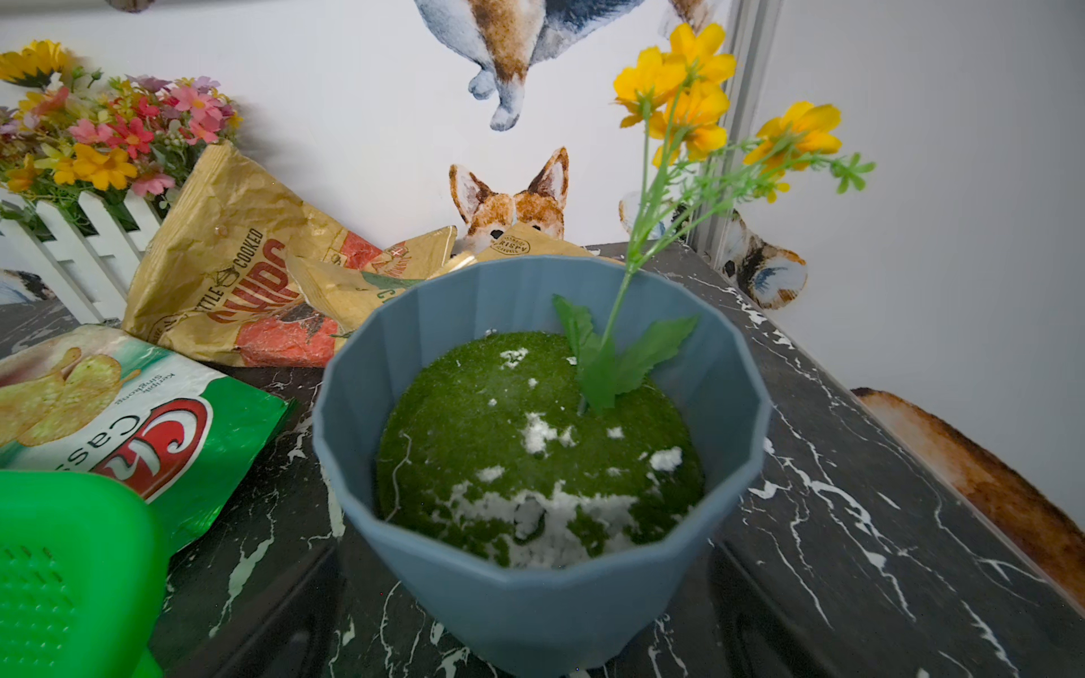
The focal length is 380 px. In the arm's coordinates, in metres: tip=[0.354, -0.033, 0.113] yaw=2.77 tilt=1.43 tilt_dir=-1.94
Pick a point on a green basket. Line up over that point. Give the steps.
Green basket: at (85, 556)
Spot straight below the gripper: below the picture
Offset right in the picture ≈ -0.131 m
Offset up in the picture ≈ 0.008 m
Picture right, in the arm's axes = (cos(yaw), sin(yaw)) = (cos(2.77), sin(2.77)) = (-0.932, 0.363)
Picture up, in the arm's axes = (-sin(yaw), cos(yaw)) = (-0.363, -0.932)
Move = offset right · picture right + offset up · picture up = -0.131 · (-0.932, 0.363) + 0.008 · (-0.363, -0.932) = (0.119, -0.055) m
New position = tip + move = (0.354, -0.033) + (0.119, -0.055) = (0.473, -0.088) m
Length of the move = √(0.119² + (-0.055)²) = 0.131 m
Lined up before moving (within 0.02 m)? 0.131 ≥ 0.02, so no
